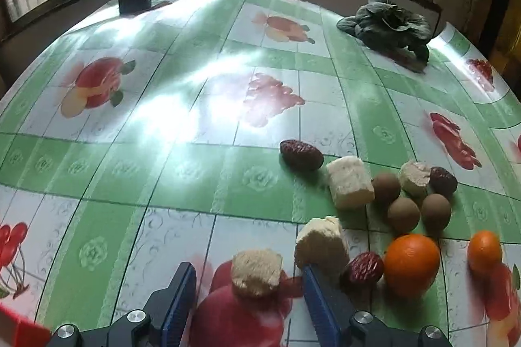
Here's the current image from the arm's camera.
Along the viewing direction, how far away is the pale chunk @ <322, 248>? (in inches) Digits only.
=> 4.7
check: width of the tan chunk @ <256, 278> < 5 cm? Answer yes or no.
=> Yes.
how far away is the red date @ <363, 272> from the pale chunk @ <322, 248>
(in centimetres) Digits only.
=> 2.7
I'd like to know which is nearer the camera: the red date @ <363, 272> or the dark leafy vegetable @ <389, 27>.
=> red date
